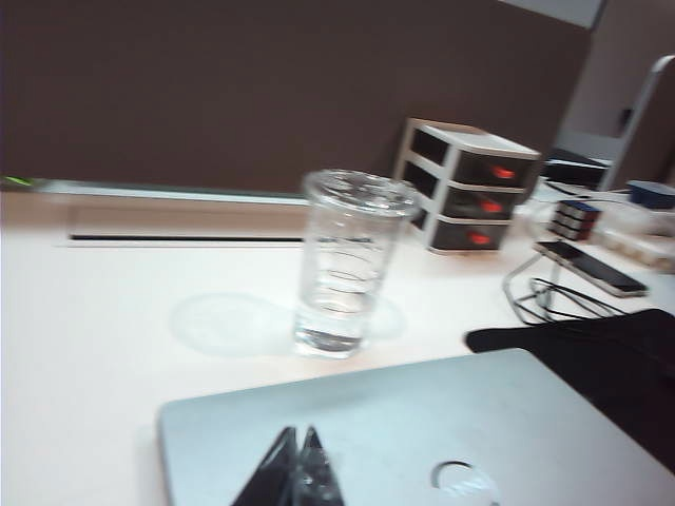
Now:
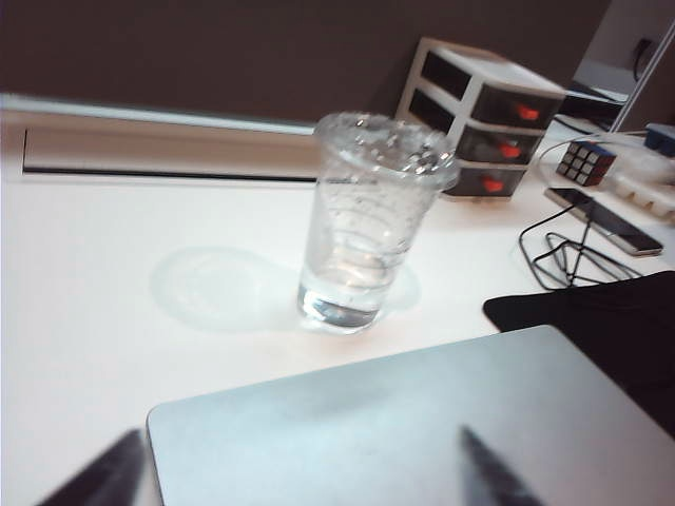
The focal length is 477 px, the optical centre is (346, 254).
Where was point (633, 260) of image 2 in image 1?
[617, 301]
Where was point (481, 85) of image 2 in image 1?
[458, 152]
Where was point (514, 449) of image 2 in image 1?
[477, 443]
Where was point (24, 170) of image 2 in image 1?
[71, 237]
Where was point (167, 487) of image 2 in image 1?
[174, 458]
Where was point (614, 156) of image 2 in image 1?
[599, 211]
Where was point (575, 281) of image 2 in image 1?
[556, 318]
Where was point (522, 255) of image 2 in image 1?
[505, 297]
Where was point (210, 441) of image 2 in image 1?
[211, 427]
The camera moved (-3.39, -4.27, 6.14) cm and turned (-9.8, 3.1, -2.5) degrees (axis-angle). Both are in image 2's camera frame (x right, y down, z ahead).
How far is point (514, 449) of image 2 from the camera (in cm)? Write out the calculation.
Match in image 1: (477, 443)
Lens distortion: small
Corrected for the turn = (477, 443) rotated by (9.8, -3.1, 2.5) degrees = (438, 357)
Disparity in y = 357 - 449 = -92 px
Pixels from centre = 357 - 254 = 103 px
Depth = (focal length * move down - pixels from centre * move ahead) / disparity = (477 * (-4.27) - 103 * 6.14) / (-92) = (-2036.79 - 632.42) / (-92) = -2669.21 / (-92) = 29.0 cm
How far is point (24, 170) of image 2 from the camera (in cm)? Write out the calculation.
Match in image 1: (71, 237)
Lens distortion: small
Corrected for the turn = (71, 237) rotated by (9.8, -3.1, 2.5) degrees = (31, 139)
Disparity in y = 139 - 170 = -31 px
Pixels from centre = 139 - 254 = -115 px
Depth = (focal length * move down - pixels from centre * move ahead) / disparity = (477 * (-4.27) - (-115) * 6.14) / (-31) = (-2036.79 - (-706.1)) / (-31) = -1330.69 / (-31) = 42.9 cm
